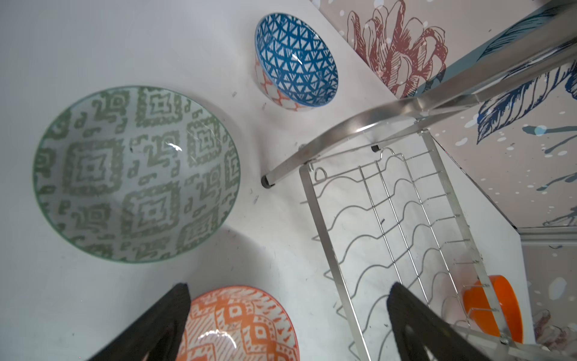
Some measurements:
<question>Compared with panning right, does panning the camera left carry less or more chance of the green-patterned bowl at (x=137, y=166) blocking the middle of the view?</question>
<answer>more</answer>
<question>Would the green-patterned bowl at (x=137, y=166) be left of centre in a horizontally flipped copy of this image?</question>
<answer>no</answer>
